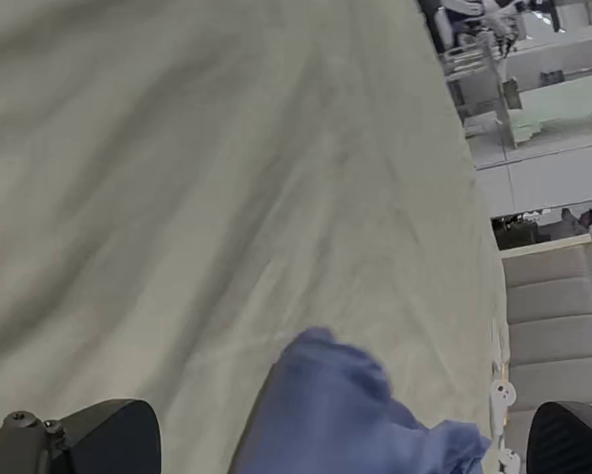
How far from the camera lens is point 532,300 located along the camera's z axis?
113.0 centimetres

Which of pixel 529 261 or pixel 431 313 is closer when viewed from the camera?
pixel 431 313

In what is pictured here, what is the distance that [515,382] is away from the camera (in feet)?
3.19

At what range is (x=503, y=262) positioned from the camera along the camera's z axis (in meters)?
1.32

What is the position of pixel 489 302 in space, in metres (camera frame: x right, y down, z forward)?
(0.441, 0.154, 0.791)

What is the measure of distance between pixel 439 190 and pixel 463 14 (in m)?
4.11

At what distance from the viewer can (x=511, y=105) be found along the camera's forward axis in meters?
3.37

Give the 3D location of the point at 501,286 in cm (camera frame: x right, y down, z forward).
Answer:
(67.0, 16.7, 111.7)

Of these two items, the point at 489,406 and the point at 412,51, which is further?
the point at 489,406

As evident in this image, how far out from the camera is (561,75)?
452.4cm

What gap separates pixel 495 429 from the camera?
0.71m

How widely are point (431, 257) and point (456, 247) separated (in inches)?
6.02

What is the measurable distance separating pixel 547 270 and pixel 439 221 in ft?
3.40

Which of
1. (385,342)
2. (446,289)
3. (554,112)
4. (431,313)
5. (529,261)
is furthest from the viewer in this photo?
(554,112)

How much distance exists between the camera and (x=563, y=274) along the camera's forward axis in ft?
3.69

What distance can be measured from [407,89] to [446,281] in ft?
0.80

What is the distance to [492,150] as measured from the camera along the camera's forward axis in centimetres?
369.2

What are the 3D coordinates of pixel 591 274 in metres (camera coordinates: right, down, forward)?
(1.037, 0.142, 1.067)

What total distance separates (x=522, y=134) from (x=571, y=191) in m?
1.07

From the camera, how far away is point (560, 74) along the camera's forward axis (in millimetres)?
4524

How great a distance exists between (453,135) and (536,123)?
352.7 cm

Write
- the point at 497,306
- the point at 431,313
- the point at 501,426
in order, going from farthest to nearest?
the point at 497,306, the point at 501,426, the point at 431,313

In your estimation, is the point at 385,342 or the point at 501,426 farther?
the point at 501,426
